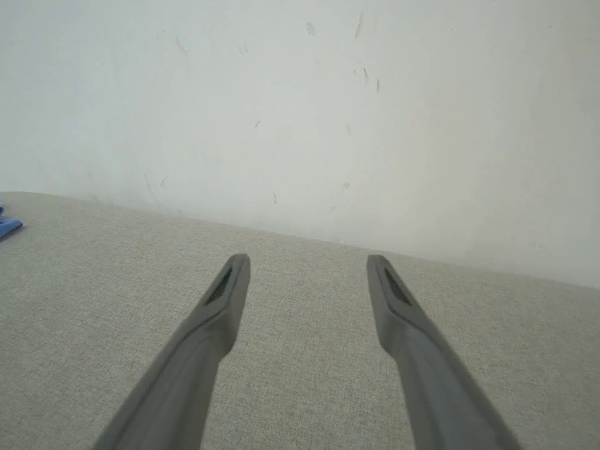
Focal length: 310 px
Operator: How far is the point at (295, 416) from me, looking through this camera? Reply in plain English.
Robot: The point at (295, 416) sits 206 mm from the camera.
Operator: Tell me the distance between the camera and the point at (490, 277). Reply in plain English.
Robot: The depth at the point at (490, 277) is 376 mm.
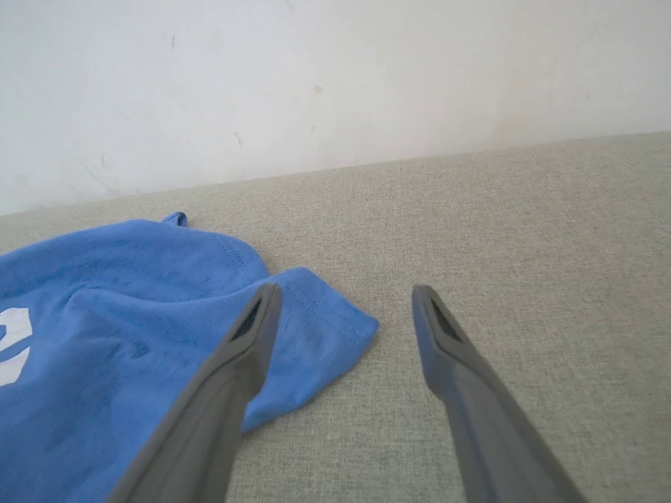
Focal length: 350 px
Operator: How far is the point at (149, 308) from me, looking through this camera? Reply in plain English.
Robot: The point at (149, 308) sits 210 mm from the camera.
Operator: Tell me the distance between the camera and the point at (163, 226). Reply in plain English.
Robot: The depth at the point at (163, 226) is 251 mm.
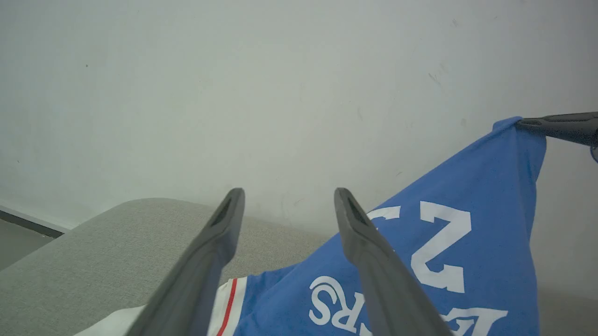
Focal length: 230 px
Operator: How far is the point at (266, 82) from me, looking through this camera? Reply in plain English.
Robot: The point at (266, 82) sits 467 mm from the camera.
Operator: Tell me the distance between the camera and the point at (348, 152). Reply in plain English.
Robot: The depth at the point at (348, 152) is 492 mm.
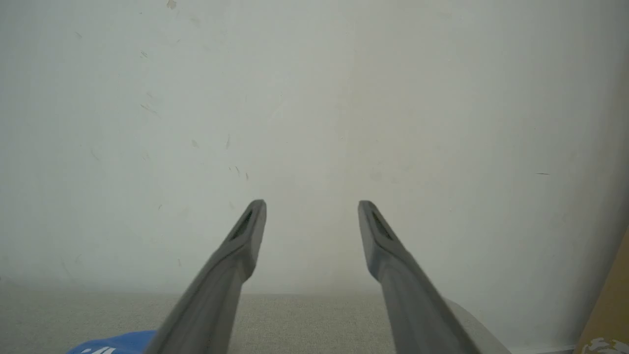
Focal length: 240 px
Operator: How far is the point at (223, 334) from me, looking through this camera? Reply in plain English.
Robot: The point at (223, 334) sits 65 mm from the camera.
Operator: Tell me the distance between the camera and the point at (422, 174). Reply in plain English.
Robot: The depth at the point at (422, 174) is 483 mm.
